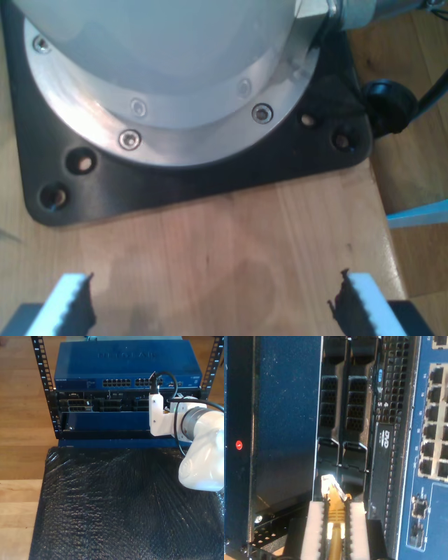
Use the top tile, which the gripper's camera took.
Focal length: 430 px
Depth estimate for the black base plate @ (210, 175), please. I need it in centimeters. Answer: 16.8 centimeters
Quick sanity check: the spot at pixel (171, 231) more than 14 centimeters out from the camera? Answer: yes
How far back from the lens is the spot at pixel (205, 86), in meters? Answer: 0.104 meters
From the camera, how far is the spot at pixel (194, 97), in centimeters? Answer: 11.1 centimeters
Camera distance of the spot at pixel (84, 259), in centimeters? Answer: 17.6 centimeters
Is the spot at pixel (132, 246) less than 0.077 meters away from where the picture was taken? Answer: no
